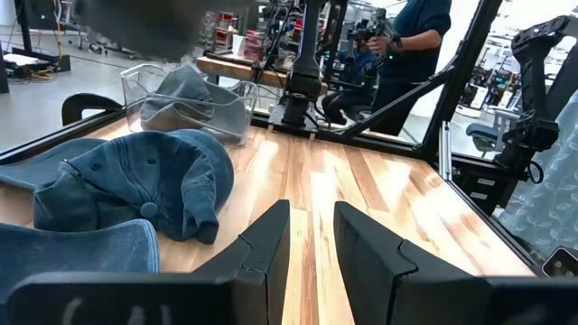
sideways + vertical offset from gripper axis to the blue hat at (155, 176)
17.4cm left, 7.7cm down.
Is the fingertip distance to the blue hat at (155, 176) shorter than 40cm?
Yes.
